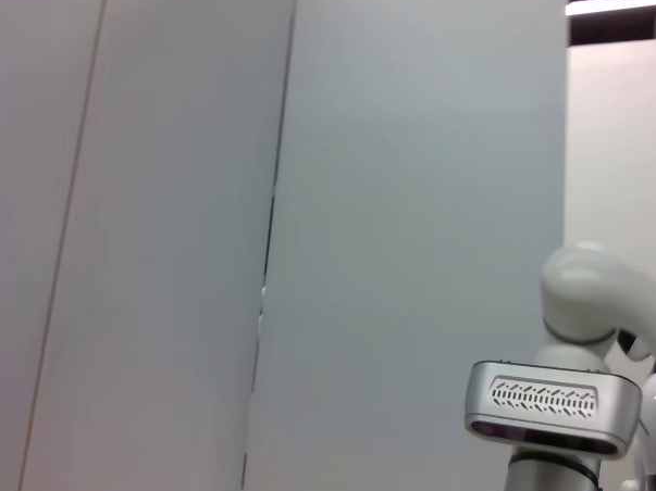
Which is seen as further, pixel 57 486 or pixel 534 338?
pixel 534 338

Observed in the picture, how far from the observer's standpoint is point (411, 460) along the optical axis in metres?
0.825

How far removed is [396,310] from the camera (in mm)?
865

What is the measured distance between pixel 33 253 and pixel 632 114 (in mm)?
2820

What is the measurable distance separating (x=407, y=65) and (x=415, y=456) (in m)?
0.518

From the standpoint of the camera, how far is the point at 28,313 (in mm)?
529

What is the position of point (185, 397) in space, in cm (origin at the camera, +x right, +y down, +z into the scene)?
(-16.5, 17.6, 76.7)

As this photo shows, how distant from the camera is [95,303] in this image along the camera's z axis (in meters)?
0.606

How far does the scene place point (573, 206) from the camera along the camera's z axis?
9.268 feet

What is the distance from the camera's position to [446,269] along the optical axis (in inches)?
33.66

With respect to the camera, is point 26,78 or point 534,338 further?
point 534,338

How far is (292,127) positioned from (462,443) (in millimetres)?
487

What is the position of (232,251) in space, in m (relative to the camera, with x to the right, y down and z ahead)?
(-0.125, 0.008, 0.862)

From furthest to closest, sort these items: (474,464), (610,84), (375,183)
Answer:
(610,84), (375,183), (474,464)

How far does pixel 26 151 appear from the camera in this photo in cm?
52.0

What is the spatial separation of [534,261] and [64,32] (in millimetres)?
580

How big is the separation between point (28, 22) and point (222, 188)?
1.132 feet

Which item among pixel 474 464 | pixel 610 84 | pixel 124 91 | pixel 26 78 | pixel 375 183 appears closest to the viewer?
pixel 26 78

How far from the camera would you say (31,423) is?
0.537 meters

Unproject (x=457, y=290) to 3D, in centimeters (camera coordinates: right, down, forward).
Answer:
(16.5, 5.8, 84.6)

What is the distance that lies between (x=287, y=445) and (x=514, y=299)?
349 millimetres

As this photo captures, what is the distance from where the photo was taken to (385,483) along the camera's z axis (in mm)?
828

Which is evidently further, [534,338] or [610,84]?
[610,84]
